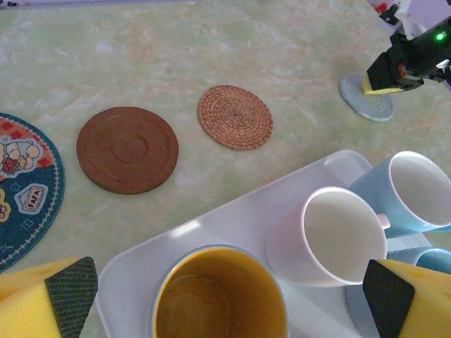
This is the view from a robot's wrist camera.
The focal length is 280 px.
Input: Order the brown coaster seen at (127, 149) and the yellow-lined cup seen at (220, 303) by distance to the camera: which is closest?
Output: the yellow-lined cup
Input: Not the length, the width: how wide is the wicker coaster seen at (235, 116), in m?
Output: 0.108 meters
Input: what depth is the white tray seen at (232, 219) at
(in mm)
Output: 312 millimeters
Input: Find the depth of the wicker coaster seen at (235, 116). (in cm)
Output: 38.2 centimeters
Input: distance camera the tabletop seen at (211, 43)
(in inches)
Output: 17.4 inches
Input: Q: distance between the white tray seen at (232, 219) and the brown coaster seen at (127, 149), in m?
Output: 0.141 meters
